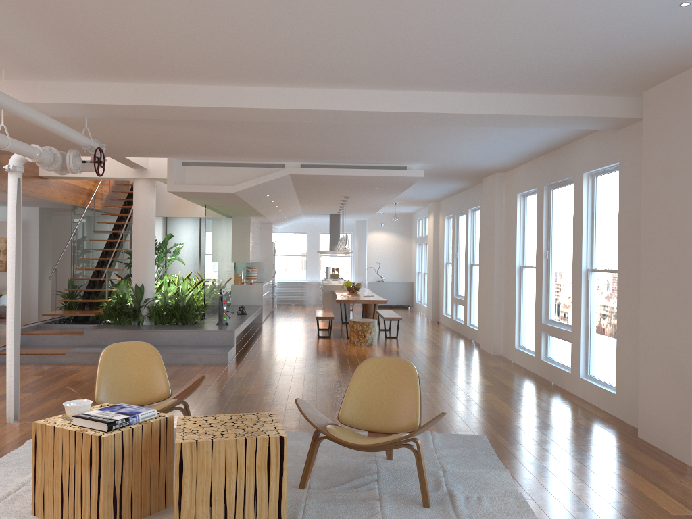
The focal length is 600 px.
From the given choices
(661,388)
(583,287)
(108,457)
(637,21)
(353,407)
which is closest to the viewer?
(108,457)

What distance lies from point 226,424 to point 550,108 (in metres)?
3.62

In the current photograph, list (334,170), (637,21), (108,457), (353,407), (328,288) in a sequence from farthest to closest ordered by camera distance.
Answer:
(328,288) → (334,170) → (353,407) → (637,21) → (108,457)

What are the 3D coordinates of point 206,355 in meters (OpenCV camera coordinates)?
(-1.83, 1.26, 7.86)

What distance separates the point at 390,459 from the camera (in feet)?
13.8

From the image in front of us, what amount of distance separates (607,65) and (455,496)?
3.08m

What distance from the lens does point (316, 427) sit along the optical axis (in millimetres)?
3548

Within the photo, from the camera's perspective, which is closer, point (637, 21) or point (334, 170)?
point (637, 21)

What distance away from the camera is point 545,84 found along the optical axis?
4688mm

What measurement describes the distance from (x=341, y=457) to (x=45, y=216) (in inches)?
413

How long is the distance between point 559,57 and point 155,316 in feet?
22.7

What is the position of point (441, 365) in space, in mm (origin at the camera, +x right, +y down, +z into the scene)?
(1278, 1414, 8010)

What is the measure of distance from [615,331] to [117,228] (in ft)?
29.0

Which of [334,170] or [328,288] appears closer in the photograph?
[334,170]

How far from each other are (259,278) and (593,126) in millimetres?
10980

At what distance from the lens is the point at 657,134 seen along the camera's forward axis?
464 centimetres

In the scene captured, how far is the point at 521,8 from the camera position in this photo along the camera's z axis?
3268mm

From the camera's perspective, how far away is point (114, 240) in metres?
10.7

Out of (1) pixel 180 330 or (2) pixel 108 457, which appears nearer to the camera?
(2) pixel 108 457

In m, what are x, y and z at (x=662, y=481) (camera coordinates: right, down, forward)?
(2.05, 1.44, 3.89)

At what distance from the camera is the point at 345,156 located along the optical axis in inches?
299

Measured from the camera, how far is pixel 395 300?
56.1ft

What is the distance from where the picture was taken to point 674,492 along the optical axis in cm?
371
